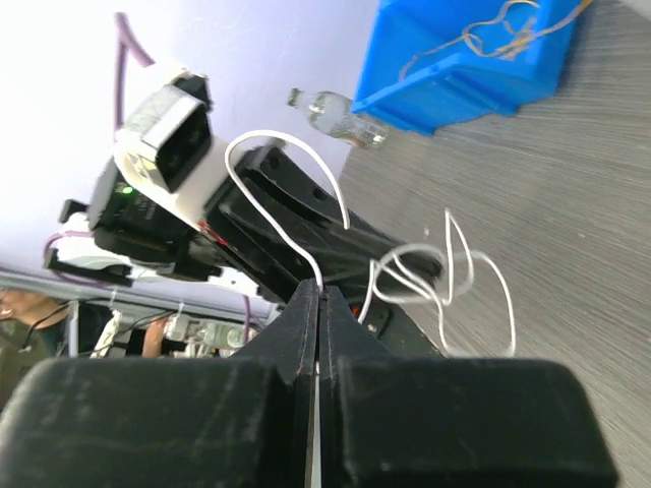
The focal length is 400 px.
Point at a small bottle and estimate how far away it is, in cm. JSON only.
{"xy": [327, 109], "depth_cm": 60.3}
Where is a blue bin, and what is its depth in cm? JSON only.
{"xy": [453, 85], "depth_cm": 39.3}
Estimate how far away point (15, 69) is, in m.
0.617
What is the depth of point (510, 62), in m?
0.348
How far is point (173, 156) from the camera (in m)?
0.203
